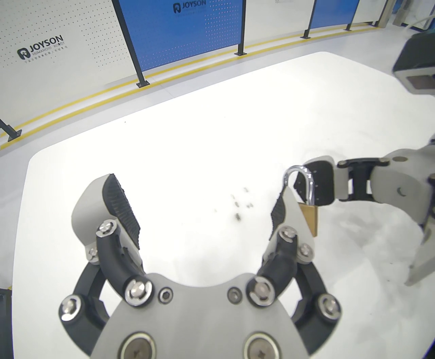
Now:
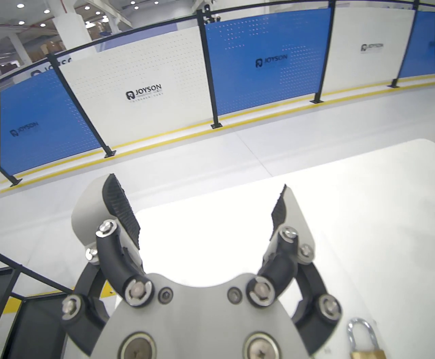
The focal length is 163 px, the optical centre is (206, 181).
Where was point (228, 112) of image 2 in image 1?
[153, 67]
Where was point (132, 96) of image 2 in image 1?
[27, 55]
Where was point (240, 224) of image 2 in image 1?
[158, 135]
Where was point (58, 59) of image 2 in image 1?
out of view
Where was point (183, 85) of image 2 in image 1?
[91, 35]
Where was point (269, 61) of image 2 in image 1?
[188, 6]
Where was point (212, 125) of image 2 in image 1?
[138, 84]
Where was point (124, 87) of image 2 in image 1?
[13, 44]
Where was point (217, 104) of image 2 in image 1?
[139, 57]
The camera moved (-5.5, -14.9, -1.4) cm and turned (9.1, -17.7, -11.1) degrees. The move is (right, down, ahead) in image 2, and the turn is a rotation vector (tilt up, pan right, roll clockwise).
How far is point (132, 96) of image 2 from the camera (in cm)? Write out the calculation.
Same point in image 1: (27, 55)
Lens distortion: too large to triangulate
Estimated depth ~ 177.6 cm
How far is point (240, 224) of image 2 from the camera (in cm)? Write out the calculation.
Same point in image 1: (158, 135)
Lens distortion: small
With the camera's turn undone = (158, 135) rotated by (-9.1, 17.7, 11.1) degrees = (217, 160)
Shift in y = 160 - 224 = -64 px
Pixels from centre = 160 - 181 = -21 px
Depth = (focal length * move down - pixels from centre * move ahead) / shift = (163 * (-14.9) - (-21) * (-1.4)) / (-64) = (-2428.7 - 29.4) / (-64) = -2458.1 / (-64) = 38.4 cm
